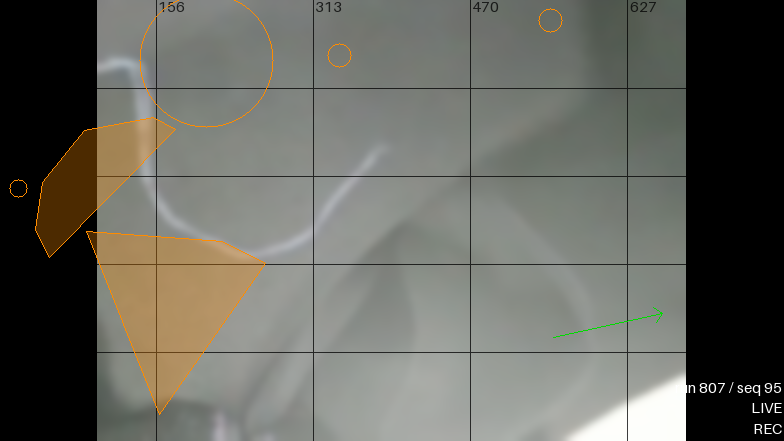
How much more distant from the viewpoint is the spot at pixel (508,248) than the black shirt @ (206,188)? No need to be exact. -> Close to 3 cm.
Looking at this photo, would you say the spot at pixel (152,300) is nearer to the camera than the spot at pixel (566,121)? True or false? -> True
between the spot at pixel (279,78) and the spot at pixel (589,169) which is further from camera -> I'd go with the spot at pixel (589,169).
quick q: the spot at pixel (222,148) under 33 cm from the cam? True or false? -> True
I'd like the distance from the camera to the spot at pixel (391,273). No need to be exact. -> 16 cm, roughly.
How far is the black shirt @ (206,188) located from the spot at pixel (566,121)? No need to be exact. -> It's about 15 cm.
